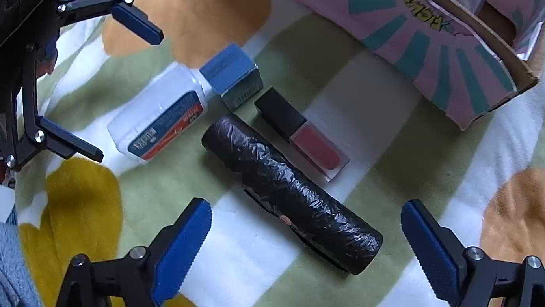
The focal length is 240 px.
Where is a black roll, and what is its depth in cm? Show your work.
Location: (292, 192)
Endpoints: (273, 215), (305, 176)
Span in pixels = sqrt((305 - 273)^2 + (215 - 176)^2) = 50 px
Actual span: about 3.2 cm
Depth = focal length * actual span / span in pixels = 240 * 3.2 / 50 = 15.4 cm
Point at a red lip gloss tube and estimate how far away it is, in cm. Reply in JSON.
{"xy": [304, 133], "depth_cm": 16.3}
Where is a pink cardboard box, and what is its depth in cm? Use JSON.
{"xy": [403, 30], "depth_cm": 14.8}
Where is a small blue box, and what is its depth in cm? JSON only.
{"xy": [231, 70], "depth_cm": 16.4}
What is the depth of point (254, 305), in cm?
12.4
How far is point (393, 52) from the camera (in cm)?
17.4
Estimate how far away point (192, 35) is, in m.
0.209
